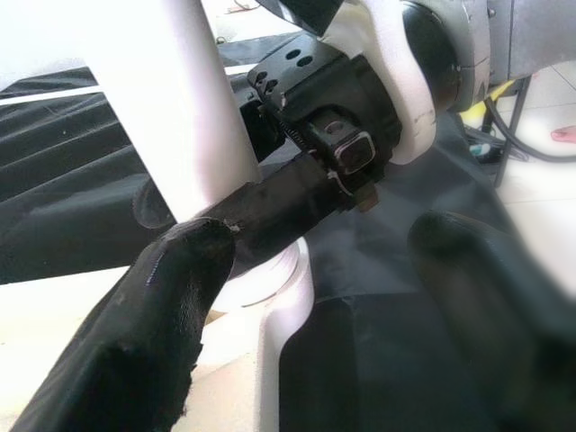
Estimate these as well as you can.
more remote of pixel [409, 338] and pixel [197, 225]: Pixel [409, 338].
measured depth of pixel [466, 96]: 14 cm.
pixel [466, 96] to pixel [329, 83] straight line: 6 cm.
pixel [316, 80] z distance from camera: 12 cm.
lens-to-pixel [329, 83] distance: 12 cm.
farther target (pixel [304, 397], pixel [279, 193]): Pixel [304, 397].
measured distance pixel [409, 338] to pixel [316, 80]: 16 cm.
